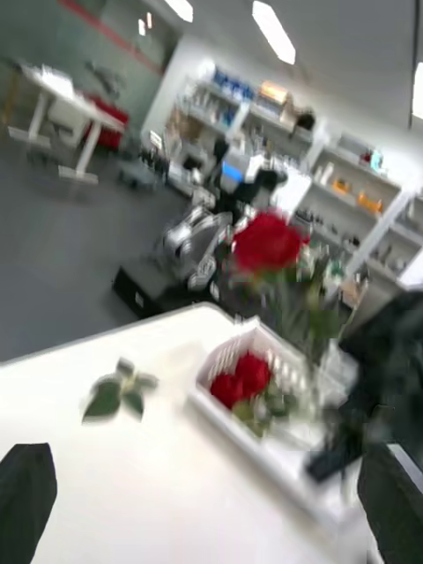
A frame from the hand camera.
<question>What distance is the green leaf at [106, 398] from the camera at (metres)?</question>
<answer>approximately 0.570m</answer>
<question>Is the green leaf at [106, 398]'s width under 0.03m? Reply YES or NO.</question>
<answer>NO</answer>
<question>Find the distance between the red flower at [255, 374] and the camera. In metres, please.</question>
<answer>approximately 0.707m</answer>
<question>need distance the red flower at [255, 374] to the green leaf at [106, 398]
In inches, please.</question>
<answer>approximately 11.7in</answer>
